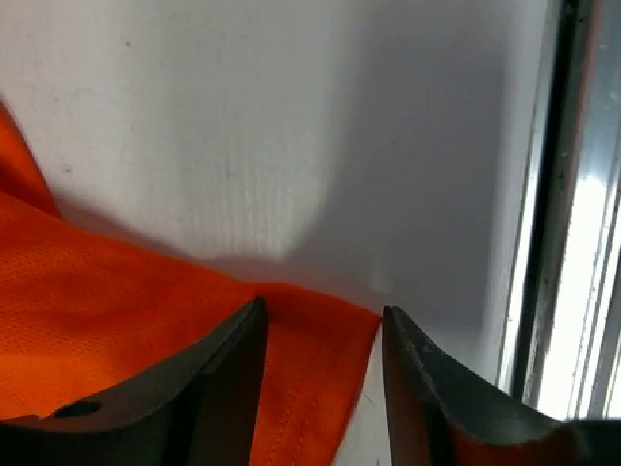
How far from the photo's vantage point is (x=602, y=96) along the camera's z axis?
0.400ft

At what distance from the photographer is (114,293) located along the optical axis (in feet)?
0.54

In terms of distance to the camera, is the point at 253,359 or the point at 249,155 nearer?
the point at 253,359

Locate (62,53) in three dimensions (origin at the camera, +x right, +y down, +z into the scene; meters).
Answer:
(-0.072, -0.052, 0.161)

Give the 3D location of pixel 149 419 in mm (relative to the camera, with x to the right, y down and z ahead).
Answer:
(-21, 24, 69)

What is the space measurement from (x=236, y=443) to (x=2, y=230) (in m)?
0.11

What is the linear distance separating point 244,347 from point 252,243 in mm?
50

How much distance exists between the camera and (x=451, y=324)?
149mm

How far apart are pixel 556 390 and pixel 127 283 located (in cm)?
13.1

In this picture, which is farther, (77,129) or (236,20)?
(77,129)

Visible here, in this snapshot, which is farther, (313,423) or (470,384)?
(313,423)

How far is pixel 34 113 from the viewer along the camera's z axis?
17.0cm

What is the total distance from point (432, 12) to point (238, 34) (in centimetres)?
5.1

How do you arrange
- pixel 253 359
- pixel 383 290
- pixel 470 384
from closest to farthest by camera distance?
pixel 470 384 < pixel 253 359 < pixel 383 290

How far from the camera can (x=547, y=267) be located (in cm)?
13.8

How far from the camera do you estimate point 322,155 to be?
0.15 metres

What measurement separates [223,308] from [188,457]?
0.269 ft

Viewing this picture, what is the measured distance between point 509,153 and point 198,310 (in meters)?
0.10

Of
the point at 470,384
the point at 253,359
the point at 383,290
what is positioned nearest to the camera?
the point at 470,384

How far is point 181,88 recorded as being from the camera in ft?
0.50

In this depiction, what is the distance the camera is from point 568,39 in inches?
4.81

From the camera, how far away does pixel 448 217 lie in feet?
0.46

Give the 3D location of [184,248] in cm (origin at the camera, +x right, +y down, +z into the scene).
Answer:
(-3.9, 0.5, 16.8)
